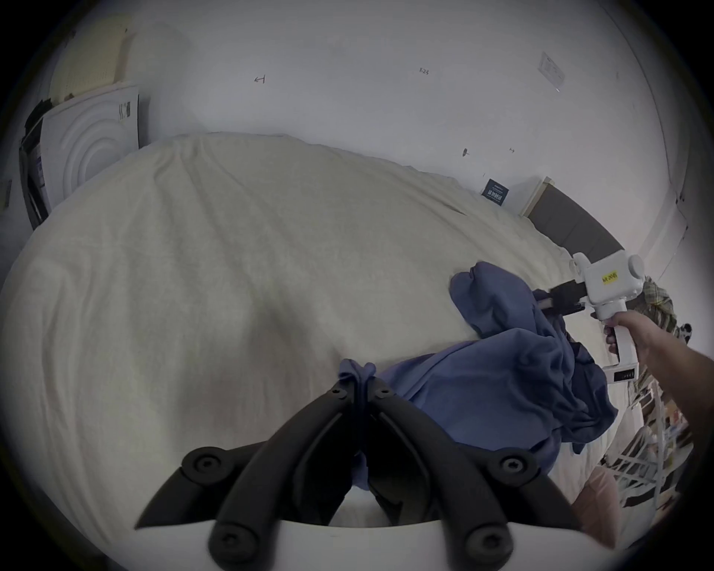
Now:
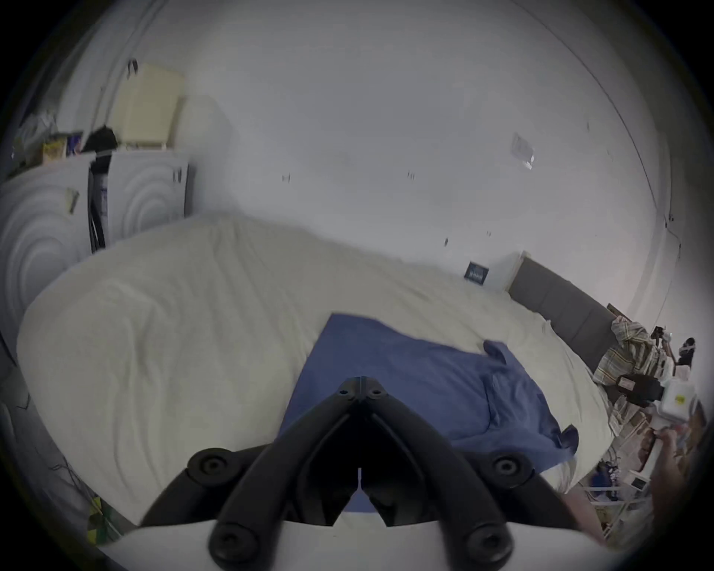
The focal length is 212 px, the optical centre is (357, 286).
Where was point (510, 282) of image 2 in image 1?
[530, 208]
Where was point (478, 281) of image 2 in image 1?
[496, 202]
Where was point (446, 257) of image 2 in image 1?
[464, 169]
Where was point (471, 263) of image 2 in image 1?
[490, 181]
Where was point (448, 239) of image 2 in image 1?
[467, 150]
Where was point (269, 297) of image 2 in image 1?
[226, 216]
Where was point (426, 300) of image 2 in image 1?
[460, 216]
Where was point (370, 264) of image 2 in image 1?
[378, 169]
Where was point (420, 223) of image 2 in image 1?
[434, 127]
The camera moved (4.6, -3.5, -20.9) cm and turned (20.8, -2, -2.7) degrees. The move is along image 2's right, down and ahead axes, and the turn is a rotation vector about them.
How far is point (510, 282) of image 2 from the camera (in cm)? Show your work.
Same point in image 1: (530, 208)
Lens distortion: too large to triangulate
Estimated depth ≈ 121.6 cm
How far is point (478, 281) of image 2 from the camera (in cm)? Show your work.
Same point in image 1: (496, 202)
Lens distortion: too large to triangulate
Estimated depth ≈ 129.9 cm
